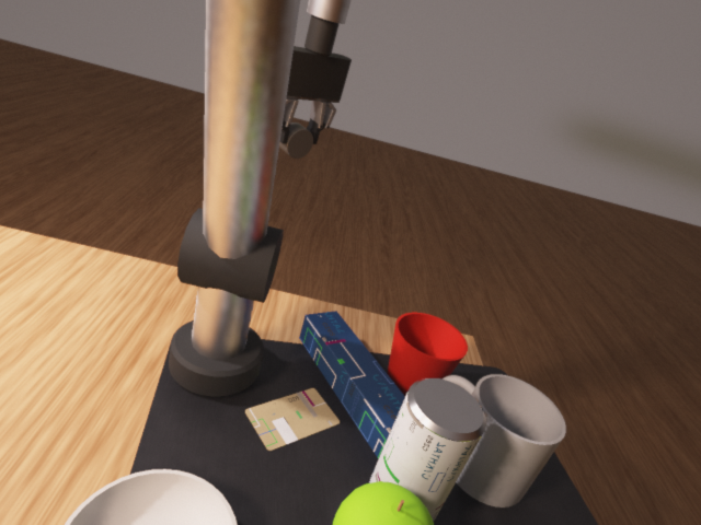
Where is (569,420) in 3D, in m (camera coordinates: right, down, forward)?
(0.752, 0.545, 1.616)

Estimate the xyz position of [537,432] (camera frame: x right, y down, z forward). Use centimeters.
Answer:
(19.0, 17.4, 47.9)

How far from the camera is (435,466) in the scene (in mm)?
362

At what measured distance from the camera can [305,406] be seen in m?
0.496

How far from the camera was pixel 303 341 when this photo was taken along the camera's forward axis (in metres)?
0.583

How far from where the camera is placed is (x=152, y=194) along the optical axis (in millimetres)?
2301

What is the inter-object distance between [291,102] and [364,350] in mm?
390

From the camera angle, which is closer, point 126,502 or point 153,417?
point 126,502

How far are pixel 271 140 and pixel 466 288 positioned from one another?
2067 millimetres

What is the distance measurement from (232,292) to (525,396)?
0.317 metres

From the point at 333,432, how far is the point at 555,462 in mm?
256

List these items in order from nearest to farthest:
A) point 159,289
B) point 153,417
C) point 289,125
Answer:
point 153,417 → point 159,289 → point 289,125

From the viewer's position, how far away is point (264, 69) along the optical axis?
11.60 inches

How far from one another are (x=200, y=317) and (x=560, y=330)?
81.08 inches

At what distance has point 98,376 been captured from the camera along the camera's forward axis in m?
0.462

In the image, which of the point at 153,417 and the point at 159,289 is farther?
the point at 159,289

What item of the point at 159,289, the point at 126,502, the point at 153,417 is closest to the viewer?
the point at 126,502

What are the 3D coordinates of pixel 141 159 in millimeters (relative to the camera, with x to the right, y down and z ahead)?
(-1203, -596, 2657)

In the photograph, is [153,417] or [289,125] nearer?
[153,417]

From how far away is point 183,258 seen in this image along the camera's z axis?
1.350 feet

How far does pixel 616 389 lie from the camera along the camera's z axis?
6.102ft

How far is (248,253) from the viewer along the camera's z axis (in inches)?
16.26

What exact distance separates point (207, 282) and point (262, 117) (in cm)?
17.3
